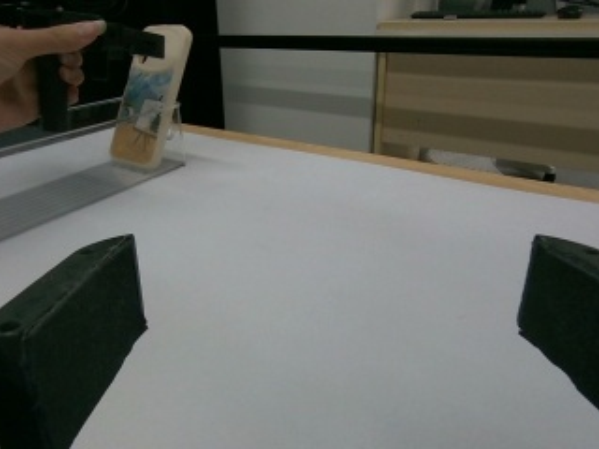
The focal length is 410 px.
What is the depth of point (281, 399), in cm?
19.5
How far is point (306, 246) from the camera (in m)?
0.320
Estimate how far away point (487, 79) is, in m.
1.307
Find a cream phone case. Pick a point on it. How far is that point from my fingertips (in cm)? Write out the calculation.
Where the fingertips would meet: at (325, 247), depth ≈ 11.2 cm
Cream phone case: at (158, 73), depth ≈ 46.2 cm
Ahead = object depth − fingertip depth = 46.2 − 11.2 = 35.0 cm
Right of the fingertips ≈ -16.2 cm
Down from the fingertips ≈ -17.8 cm
Distance = √(ahead² + right² + down²) = √(35.0² + (-16.2)² + (-17.8)²) = 42.5 cm
